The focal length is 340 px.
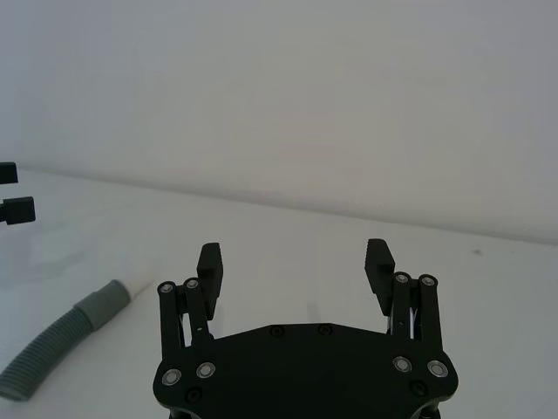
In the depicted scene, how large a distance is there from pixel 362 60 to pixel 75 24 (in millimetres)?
327

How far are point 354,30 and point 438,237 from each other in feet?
0.76

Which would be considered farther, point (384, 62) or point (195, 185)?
point (195, 185)

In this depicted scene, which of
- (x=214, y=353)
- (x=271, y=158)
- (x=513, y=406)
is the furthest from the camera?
(x=271, y=158)

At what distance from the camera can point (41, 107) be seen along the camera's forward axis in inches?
18.44

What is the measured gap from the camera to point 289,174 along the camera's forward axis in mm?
416

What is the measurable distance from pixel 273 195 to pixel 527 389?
1.012 ft

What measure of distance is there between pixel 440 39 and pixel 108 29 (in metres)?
0.35

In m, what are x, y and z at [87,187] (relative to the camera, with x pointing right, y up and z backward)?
(-0.263, 0.030, -0.463)

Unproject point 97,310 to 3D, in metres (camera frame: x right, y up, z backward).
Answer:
(-0.144, -0.079, -0.268)

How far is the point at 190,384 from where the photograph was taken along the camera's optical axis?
3.86 inches

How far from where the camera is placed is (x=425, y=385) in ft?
0.32

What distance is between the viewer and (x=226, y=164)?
0.44 m

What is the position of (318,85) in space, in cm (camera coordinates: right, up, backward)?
(3.8, 12.4, -34.5)

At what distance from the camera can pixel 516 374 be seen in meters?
0.25

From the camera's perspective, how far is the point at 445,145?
0.34m

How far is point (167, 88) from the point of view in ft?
1.31

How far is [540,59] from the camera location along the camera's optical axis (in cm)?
28.0

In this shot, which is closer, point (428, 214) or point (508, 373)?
point (508, 373)

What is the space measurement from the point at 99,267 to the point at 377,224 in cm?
29.9

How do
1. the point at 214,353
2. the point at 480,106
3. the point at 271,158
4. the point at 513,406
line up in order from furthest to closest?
the point at 271,158, the point at 480,106, the point at 513,406, the point at 214,353

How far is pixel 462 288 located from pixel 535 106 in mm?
173

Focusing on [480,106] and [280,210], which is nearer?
[480,106]
